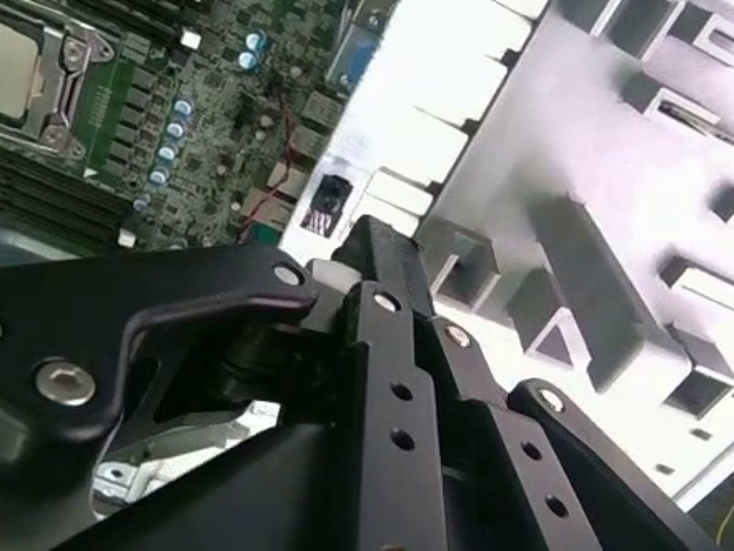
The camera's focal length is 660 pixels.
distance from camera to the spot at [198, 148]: 343 millimetres
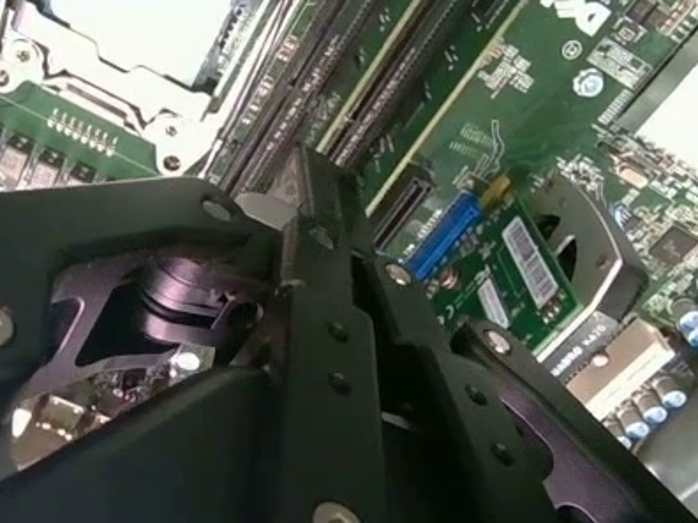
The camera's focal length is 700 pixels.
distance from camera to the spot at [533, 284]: 177 millimetres
